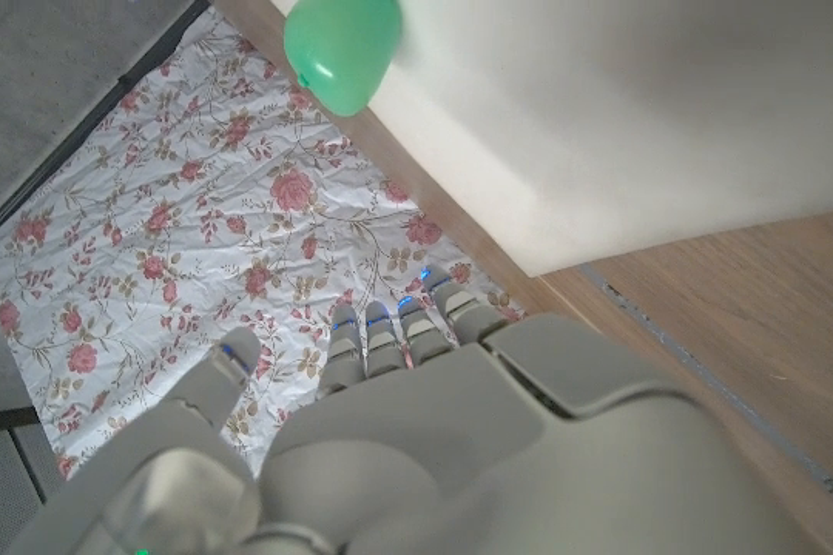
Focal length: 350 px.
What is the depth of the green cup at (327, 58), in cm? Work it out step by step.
Actual span ≈ 6.7 cm
Endpoints: (287, 58), (391, 58)
Span in pixels = 391 − 287 = 104 px
Distance from the camera = focal length × actual span ÷ span in pixels = 350 × 6.7 ÷ 104 = 22.5 cm
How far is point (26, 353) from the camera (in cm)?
75.1
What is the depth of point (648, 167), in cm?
16.4
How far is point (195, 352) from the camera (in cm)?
65.0
